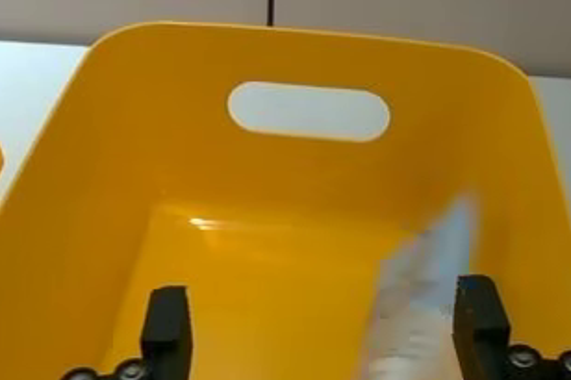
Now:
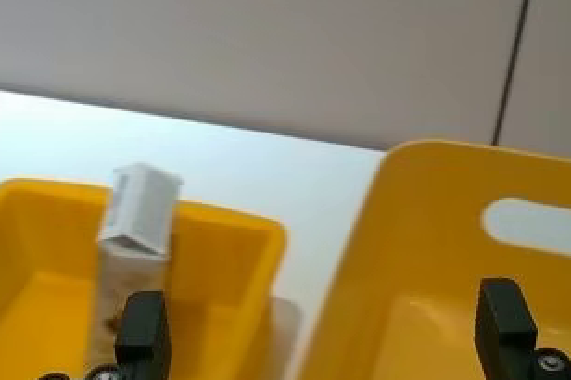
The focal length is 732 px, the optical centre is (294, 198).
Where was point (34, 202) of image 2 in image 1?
out of view
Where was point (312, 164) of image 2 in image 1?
[67, 70]
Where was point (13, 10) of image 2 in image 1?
out of view
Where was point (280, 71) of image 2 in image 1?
out of view
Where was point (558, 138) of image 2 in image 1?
[332, 16]
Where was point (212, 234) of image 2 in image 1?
out of view
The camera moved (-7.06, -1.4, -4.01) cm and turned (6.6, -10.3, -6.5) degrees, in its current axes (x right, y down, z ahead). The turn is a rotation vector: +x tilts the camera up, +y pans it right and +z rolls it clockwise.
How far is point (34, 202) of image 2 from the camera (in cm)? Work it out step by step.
In image 1: out of view, so can't triangulate
Estimated depth: about 43.0 cm
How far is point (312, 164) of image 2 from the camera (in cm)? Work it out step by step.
In image 1: (67, 70)
Lens distortion: small
Without the rotation = (67, 70) rotated by (-6.6, 10.3, 6.5) degrees = (217, 142)
Shift in x = 217 - 312 = -95 px
Pixels from centre = 217 - 294 = -77 px
Depth = (focal length * move right - pixels from centre * move ahead) / shift = (732 * (-7.06) - (-77) * (-4.01)) / (-95) = (-5167.92 - 308.77) / (-95) = -5476.69 / (-95) = 57.6 cm
